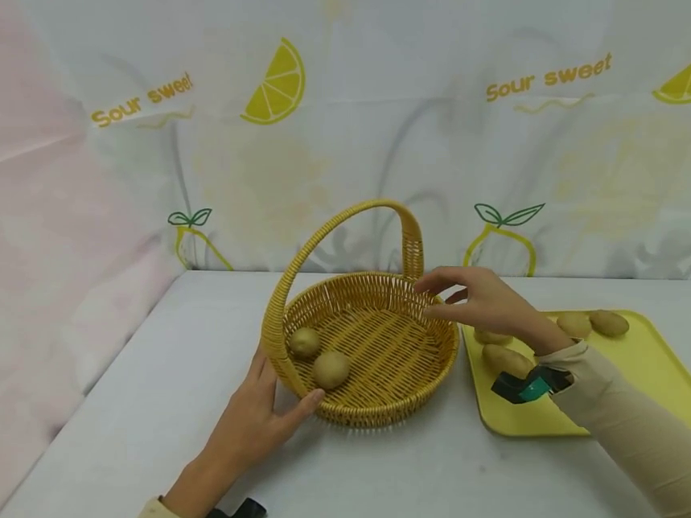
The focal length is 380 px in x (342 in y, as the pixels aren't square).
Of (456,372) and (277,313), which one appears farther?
(456,372)

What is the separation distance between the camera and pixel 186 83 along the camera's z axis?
564 millimetres

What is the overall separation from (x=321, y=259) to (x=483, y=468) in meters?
0.449

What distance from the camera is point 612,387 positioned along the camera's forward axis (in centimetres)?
31.5

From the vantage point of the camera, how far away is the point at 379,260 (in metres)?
0.704

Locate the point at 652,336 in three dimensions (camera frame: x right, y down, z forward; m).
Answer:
(0.451, 0.126, 0.503)

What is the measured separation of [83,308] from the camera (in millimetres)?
584

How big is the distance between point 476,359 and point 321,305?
9.77 inches

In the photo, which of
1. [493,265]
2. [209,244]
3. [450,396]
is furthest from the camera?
[209,244]

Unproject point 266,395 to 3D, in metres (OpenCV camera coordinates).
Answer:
(-0.085, 0.166, 0.430)

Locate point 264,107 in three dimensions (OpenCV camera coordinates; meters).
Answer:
(-0.105, -0.226, 0.528)

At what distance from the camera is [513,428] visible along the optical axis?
43.5 centimetres

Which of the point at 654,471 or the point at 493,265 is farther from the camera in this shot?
the point at 493,265

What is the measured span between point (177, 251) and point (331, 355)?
0.415m

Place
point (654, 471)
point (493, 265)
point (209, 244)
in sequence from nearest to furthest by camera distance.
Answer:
point (654, 471), point (493, 265), point (209, 244)

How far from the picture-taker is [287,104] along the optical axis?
0.535 meters

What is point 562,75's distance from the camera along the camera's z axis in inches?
17.90

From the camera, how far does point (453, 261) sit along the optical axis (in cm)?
67.3

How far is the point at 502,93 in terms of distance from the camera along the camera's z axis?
0.491m

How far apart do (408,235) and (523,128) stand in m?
0.239

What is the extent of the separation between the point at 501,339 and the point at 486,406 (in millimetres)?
120

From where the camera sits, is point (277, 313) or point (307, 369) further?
point (307, 369)

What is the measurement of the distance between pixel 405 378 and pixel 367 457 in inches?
4.56
